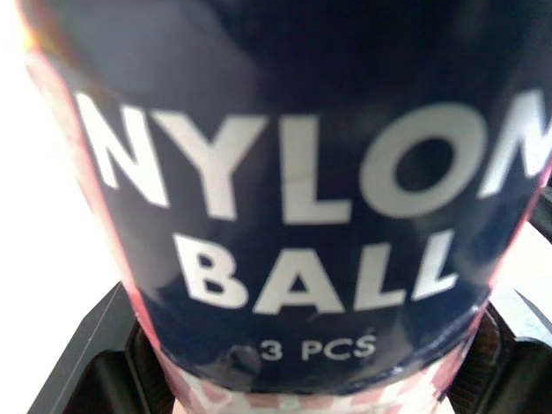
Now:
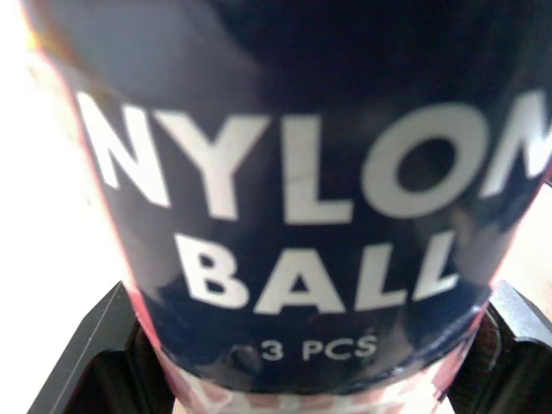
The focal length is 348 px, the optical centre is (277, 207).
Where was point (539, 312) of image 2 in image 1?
on the gripper
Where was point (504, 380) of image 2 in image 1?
on the gripper
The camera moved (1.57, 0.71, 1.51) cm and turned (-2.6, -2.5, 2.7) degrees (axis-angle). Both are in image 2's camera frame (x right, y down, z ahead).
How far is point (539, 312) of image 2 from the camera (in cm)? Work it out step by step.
In image 1: it moves with the camera, so can't triangulate
Estimated depth ≈ 6.3 cm
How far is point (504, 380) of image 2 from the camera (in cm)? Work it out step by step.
In image 1: it moves with the camera, so can't triangulate
Estimated depth ≈ 6.1 cm
